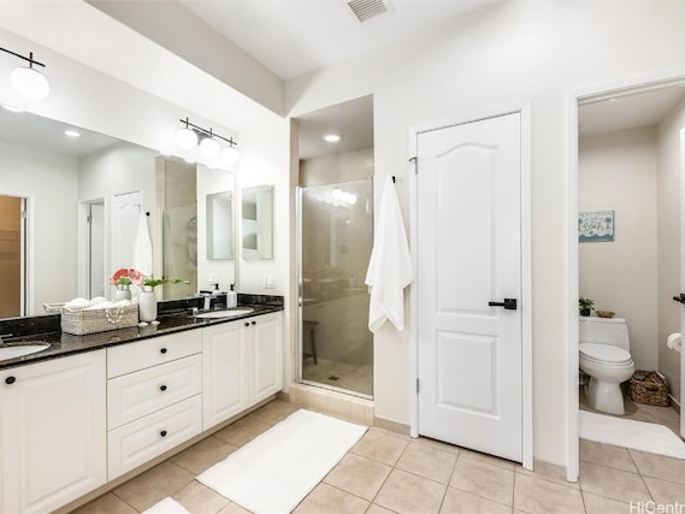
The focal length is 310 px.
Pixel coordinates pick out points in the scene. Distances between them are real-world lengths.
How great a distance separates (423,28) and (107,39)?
1977mm

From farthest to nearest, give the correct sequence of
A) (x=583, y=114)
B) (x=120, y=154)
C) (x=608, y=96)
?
1. (x=583, y=114)
2. (x=120, y=154)
3. (x=608, y=96)

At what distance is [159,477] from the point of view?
1.83 meters

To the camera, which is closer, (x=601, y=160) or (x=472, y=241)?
(x=472, y=241)

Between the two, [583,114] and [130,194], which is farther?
[583,114]

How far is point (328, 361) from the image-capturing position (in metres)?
2.91

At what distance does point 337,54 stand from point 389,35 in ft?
1.41

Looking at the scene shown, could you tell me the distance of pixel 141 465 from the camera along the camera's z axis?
1808 mm

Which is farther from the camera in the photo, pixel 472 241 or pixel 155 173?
pixel 155 173

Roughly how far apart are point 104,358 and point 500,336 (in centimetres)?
223

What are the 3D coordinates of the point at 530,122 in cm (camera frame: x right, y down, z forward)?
(111, -80, 186)

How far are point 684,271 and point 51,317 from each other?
4014 mm

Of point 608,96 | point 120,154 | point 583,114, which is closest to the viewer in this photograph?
point 608,96

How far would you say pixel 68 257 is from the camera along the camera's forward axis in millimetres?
2011

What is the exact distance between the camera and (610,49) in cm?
169

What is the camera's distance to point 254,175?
3.03 metres

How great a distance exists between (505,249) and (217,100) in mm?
2441

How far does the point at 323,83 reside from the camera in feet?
8.62

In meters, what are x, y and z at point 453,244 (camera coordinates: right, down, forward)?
(0.73, -0.08, 2.08)

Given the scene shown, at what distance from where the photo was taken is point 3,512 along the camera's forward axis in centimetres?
130

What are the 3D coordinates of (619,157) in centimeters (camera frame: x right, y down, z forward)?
(275, -99, 312)

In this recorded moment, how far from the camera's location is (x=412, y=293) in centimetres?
222

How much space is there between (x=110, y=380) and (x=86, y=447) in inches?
12.1
